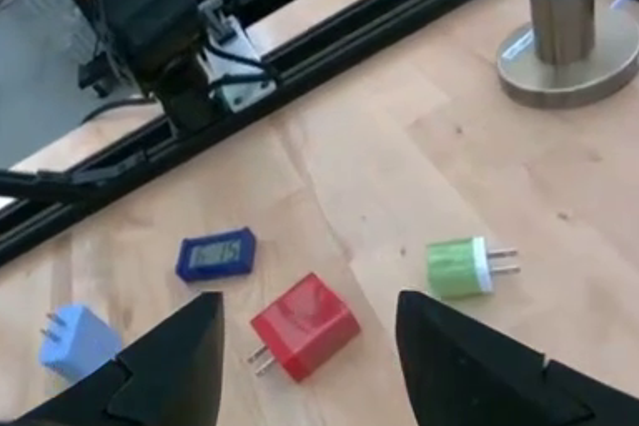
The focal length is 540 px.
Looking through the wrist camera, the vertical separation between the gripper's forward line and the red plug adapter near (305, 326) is 12.7 cm down.
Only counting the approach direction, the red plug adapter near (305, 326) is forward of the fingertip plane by 19.9 cm.
